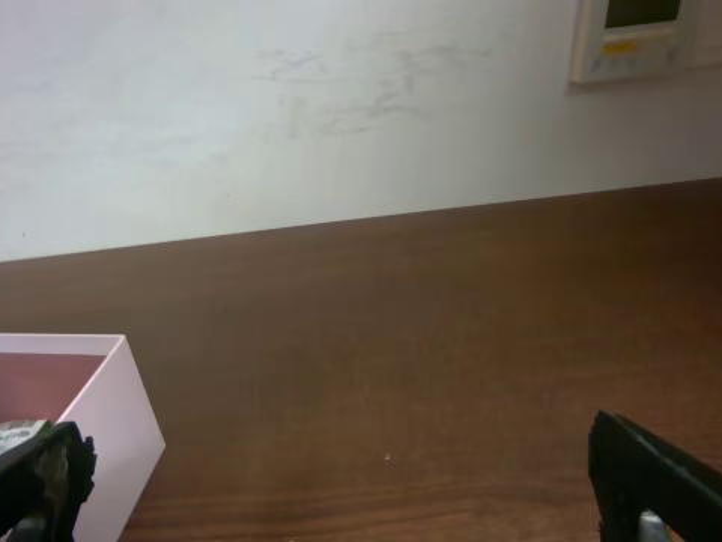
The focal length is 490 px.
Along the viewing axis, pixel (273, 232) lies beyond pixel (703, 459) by 0.316 metres.
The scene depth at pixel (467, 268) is 0.506 metres.
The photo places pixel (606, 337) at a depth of 0.398 metres.
